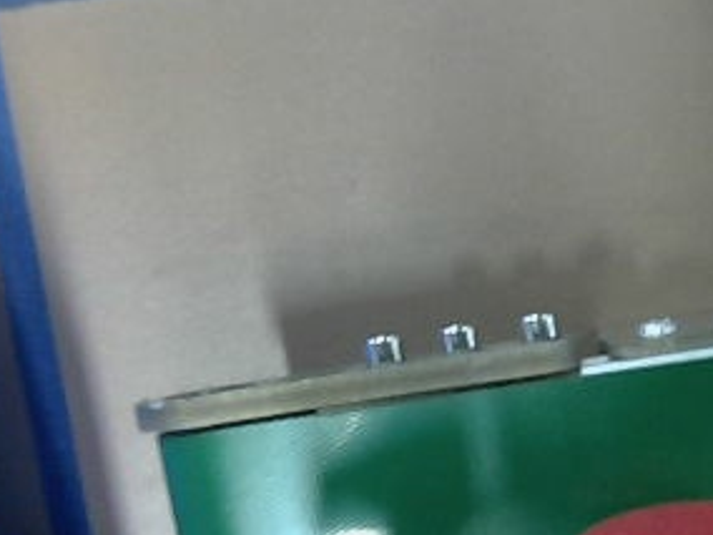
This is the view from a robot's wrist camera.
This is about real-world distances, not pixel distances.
Going straight from the spot at pixel (515,48) to the spot at pixel (320,322) covers 78 mm.
The estimated depth of the spot at pixel (23,259) from the camera is 292 mm.
In camera coordinates, the spot at pixel (412,378) has a depth of 207 mm.
Measured from the camera, the spot at pixel (515,48) is 272 mm away.
The camera sees the spot at pixel (320,322) at a depth of 280 mm.
For the spot at pixel (111,390) versus the spot at pixel (704,365), the deeper object is the spot at pixel (111,390).
The z-distance from the camera to the spot at pixel (611,330) is 269 mm.
The actual distance between the spot at pixel (111,390) and the spot at pixel (412,378) is close to 107 mm.
